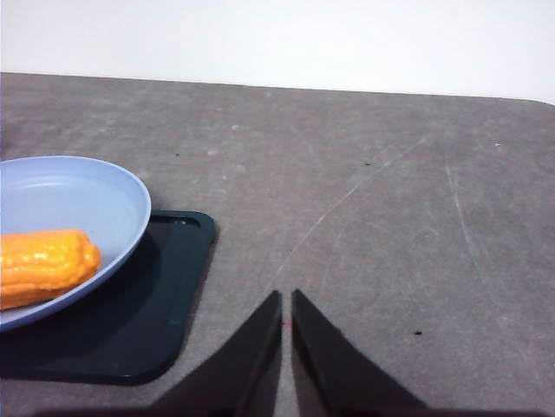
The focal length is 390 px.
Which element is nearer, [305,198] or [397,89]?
[305,198]

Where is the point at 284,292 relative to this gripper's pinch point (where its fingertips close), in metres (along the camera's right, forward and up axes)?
(-0.001, 0.163, -0.033)

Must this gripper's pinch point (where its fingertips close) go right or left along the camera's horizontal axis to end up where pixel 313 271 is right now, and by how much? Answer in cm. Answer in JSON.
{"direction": "right", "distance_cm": 2.2}

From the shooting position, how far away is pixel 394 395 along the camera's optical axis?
68 mm

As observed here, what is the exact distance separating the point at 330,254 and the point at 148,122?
348mm

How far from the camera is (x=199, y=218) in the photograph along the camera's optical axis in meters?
0.345

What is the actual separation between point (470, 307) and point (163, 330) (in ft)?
0.700

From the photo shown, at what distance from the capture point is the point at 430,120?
0.598 meters

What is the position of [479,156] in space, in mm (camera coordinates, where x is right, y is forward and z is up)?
(246, 497, 64)

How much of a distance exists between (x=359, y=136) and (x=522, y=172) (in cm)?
20.0

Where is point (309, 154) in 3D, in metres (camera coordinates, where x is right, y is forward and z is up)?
(0.031, 0.482, 0.066)

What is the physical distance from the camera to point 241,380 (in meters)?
0.073

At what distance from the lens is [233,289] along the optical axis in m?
0.286

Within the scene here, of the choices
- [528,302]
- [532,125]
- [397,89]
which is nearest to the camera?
[528,302]

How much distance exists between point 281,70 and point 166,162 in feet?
1.051

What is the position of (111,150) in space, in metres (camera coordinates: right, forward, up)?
(-0.204, 0.463, 0.067)

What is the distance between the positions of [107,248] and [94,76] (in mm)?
508

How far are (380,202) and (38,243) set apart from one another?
0.293 metres

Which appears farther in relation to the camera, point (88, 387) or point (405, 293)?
point (405, 293)

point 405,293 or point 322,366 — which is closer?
point 322,366

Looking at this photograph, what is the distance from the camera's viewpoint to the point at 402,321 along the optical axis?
26.9 cm

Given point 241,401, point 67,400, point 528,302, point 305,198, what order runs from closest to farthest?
point 241,401
point 67,400
point 528,302
point 305,198

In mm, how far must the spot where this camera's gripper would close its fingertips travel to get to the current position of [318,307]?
161

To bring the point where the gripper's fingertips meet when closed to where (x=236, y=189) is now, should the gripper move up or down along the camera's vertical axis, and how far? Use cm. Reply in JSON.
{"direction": "up", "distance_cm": 4.8}

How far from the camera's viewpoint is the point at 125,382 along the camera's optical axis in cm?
21.7

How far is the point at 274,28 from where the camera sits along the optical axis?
2.095ft

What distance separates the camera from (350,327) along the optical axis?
262mm
